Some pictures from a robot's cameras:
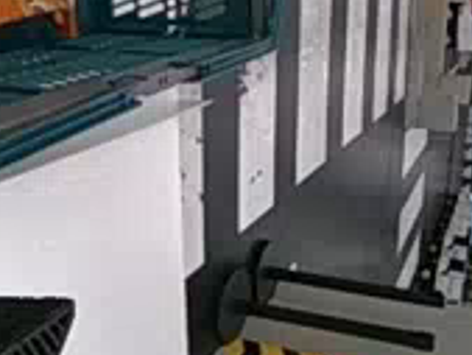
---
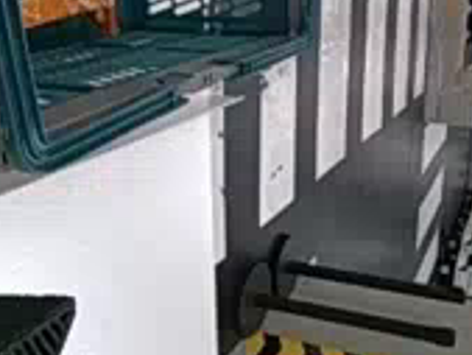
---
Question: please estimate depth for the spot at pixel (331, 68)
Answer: 3.36 m

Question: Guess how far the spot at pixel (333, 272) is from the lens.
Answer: 2.96 m

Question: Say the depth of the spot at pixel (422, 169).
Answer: 6.84 m

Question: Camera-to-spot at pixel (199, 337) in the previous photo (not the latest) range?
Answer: 2.53 m

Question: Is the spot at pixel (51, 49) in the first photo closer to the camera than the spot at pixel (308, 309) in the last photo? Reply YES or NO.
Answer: YES

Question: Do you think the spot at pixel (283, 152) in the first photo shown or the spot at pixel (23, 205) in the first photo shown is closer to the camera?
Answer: the spot at pixel (23, 205) in the first photo shown

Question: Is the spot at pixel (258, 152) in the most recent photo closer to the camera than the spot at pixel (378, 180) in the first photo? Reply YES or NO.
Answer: YES

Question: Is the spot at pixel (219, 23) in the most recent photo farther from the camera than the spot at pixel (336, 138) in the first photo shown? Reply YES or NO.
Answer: NO

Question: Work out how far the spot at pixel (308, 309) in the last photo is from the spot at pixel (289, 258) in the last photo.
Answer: 0.58 m

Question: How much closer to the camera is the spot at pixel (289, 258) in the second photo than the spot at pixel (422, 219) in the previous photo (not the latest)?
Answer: 6.00 m

